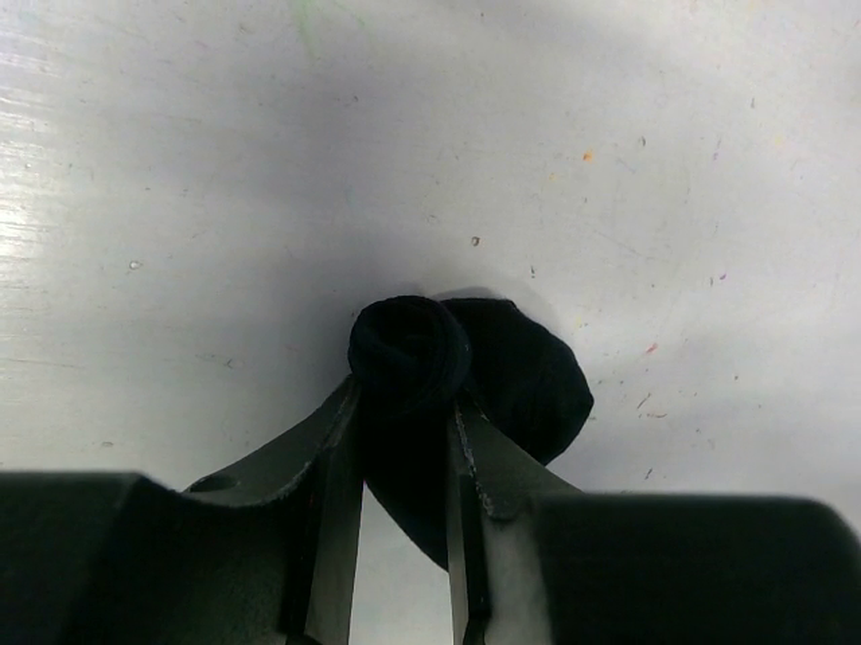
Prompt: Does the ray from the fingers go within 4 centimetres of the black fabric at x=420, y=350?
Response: Yes.

